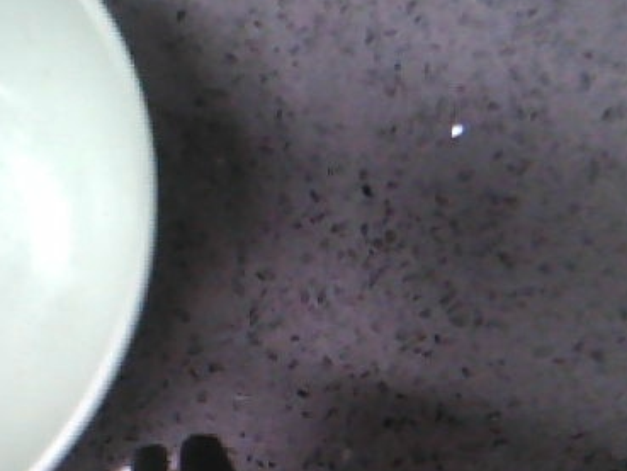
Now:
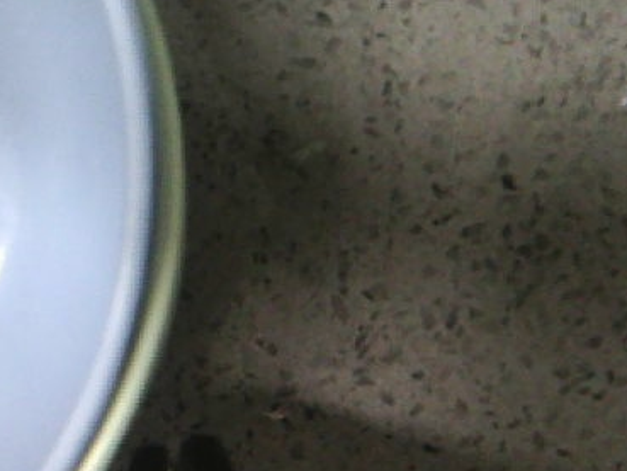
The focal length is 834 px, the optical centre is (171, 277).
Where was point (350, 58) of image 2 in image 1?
[251, 91]
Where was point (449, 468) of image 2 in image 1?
[317, 409]
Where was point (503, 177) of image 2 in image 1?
[363, 187]
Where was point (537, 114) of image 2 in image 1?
[390, 139]
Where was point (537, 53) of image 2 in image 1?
[392, 93]
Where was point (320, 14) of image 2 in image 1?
[229, 55]
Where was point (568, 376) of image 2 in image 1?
[406, 339]
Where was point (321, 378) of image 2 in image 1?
[223, 341]
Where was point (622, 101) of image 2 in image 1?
[452, 131]
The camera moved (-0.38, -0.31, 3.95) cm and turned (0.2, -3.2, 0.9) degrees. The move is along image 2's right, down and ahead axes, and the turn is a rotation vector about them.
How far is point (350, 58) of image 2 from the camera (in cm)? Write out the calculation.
Same point in image 1: (251, 91)
Lens distortion: small
Corrected for the turn = (251, 91) rotated by (-0.2, 3.2, -0.9) degrees = (295, 91)
Disparity in x = 295 − 350 = -55 px
Pixels from centre = 295 − 171 = 124 px
Depth = (focal length × move right − pixels from centre × move ahead) ÷ disparity = (834 × (-0.38) − 124 × 3.95) ÷ (-55) = (-316.92 − 489.8) ÷ (-55) = -806.72 ÷ (-55) = 14.7 cm
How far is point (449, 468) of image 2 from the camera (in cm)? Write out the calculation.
Same point in image 1: (317, 409)
Lens distortion: small
Corrected for the turn = (317, 409) rotated by (-0.2, 3.2, -0.9) degrees = (368, 411)
Disparity in x = 368 − 449 = -81 px
Pixels from centre = 368 − 171 = 197 px
Depth = (focal length × move right − pixels from centre × move ahead) ÷ disparity = (834 × (-0.38) − 197 × 3.95) ÷ (-81) = (-316.92 − 778.15) ÷ (-81) = -1095.07 ÷ (-81) = 13.5 cm
